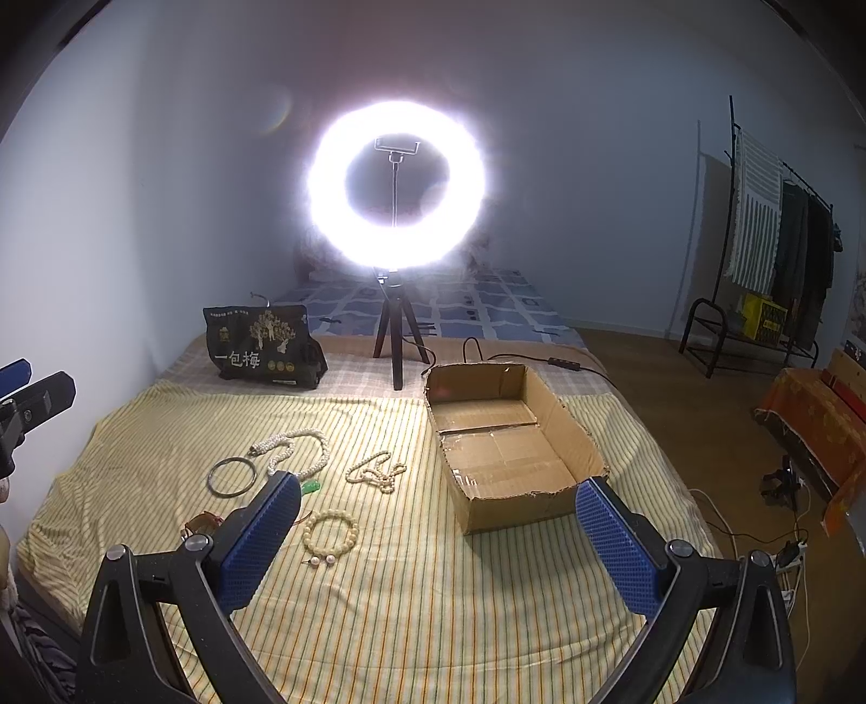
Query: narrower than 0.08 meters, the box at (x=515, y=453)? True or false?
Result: false
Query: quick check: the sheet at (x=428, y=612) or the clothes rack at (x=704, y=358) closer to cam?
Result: the sheet
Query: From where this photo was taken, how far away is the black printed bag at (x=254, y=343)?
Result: 0.529 meters
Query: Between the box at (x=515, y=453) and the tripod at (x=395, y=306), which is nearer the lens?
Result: the box
